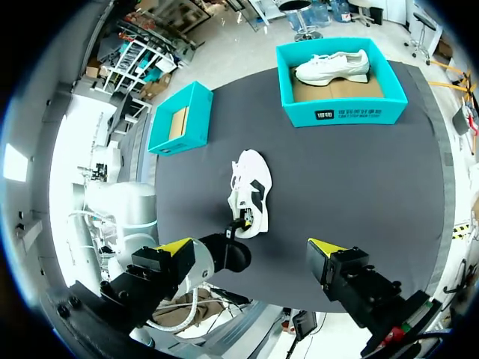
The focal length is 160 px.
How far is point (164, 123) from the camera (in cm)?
82.7
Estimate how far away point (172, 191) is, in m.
0.792
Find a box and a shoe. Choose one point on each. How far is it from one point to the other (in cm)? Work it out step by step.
Box: at (152, 89), depth ≈ 261.3 cm
Shoe: at (251, 183), depth ≈ 49.0 cm
Offset in the image plane ≈ 316.7 cm
Depth offset = 261.3 - 49.0 = 212.3 cm
Total distance = sqrt(offset in the image plane^2 + depth offset^2) = sqrt(316.7^2 + 212.3^2) = 381.3 cm
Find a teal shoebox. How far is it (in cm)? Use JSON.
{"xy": [195, 97], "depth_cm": 60.2}
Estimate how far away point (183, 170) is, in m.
0.755
